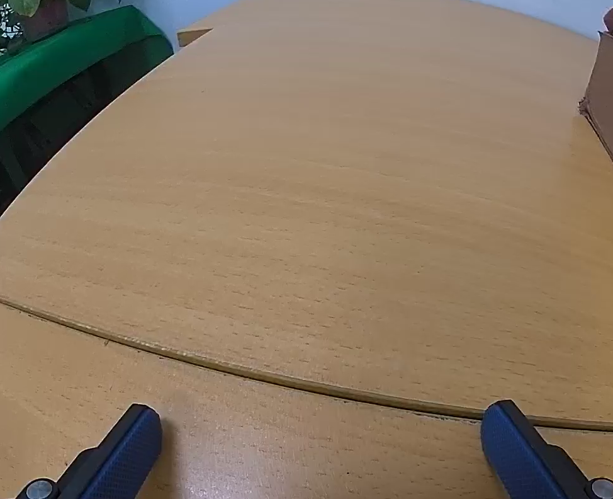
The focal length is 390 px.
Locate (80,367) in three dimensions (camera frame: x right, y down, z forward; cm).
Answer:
(-8.8, 4.3, 12.6)

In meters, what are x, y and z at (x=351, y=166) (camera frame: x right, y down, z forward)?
(0.023, -0.043, 0.197)

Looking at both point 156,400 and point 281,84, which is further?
point 281,84

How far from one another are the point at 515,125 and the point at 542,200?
0.276ft

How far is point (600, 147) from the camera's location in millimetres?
222

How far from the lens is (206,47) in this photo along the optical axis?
14.19 inches

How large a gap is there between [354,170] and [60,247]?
0.157 m

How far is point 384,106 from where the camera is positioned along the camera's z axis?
244 millimetres

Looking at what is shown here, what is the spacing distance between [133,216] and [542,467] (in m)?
0.193

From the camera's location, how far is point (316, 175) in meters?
0.192

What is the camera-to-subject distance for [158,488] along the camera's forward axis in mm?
96

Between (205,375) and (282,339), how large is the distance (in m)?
0.030

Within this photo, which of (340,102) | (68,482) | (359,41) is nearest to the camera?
(68,482)

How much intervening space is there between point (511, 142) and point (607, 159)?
0.086m

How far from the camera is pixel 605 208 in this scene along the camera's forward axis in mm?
176

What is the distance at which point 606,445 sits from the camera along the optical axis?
92 mm

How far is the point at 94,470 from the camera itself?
0.070 metres

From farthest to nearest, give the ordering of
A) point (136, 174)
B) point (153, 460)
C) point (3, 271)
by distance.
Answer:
point (136, 174) → point (3, 271) → point (153, 460)

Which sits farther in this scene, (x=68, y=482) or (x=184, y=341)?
(x=184, y=341)

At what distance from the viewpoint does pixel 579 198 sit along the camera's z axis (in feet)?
0.593

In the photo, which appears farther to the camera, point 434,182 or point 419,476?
point 434,182

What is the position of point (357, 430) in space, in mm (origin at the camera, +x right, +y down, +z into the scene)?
(15, 55, 109)

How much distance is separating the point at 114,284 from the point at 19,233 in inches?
3.77
